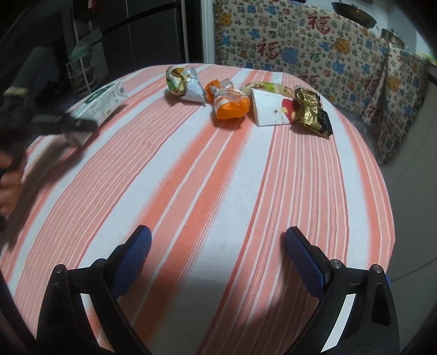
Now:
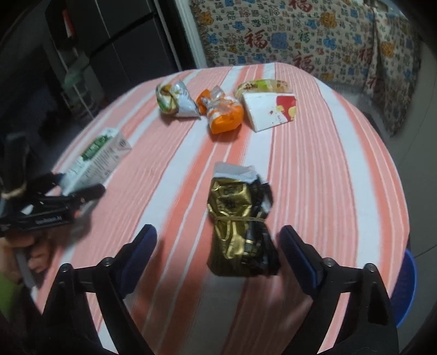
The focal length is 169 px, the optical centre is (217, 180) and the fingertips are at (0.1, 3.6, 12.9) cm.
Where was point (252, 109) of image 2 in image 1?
[259, 104]
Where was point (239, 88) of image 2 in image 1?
[246, 86]
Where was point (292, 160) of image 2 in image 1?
[290, 157]
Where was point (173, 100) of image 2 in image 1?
[182, 82]
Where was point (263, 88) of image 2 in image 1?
[271, 90]
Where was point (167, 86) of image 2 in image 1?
[179, 68]
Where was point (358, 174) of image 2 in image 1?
[350, 179]
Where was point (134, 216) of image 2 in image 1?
[122, 183]
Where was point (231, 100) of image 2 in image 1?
[239, 93]
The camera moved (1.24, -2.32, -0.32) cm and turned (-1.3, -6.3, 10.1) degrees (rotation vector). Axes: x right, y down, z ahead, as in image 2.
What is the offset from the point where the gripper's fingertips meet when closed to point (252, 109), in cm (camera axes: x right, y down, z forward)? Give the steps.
Match in image 1: (259, 104)
Lens distortion: too large to triangulate
Depth by eye ≈ 18.5 cm
Right of the camera ≈ 4.2 cm
Down from the camera ≈ -8.5 cm
Offset = (right, down, depth) - fingertips = (4.2, -8.5, 18.5) - (0.1, 3.6, 12.9) = (4.1, -12.1, 5.6) cm
Between the fingers? no
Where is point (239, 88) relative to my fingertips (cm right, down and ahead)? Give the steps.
Match in image 1: (246, 86)
Lens distortion: too large to triangulate
Depth by eye ≈ 24.1 cm
Right of the camera ≈ 3.5 cm
Down from the camera ≈ -14.9 cm
Offset = (right, down, depth) - fingertips = (3.5, -14.9, 24.1) - (0.1, 3.6, 12.9) = (3.4, -18.5, 11.2) cm
Between the fingers? no
